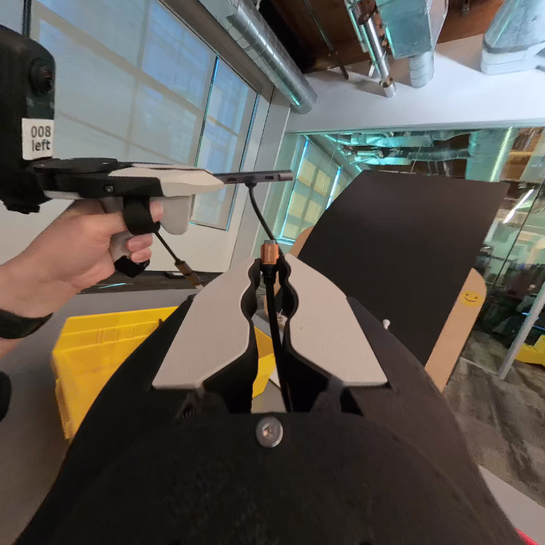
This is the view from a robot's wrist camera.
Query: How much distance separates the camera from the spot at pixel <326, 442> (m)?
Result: ~0.049 m
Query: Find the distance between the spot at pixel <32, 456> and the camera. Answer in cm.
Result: ~25.5 cm
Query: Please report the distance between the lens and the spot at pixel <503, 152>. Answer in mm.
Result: ~3141 mm
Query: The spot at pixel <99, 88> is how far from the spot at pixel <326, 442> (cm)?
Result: ~317.8 cm
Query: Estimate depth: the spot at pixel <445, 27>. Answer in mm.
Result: ~2245 mm
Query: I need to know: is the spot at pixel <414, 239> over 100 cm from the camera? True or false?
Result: false
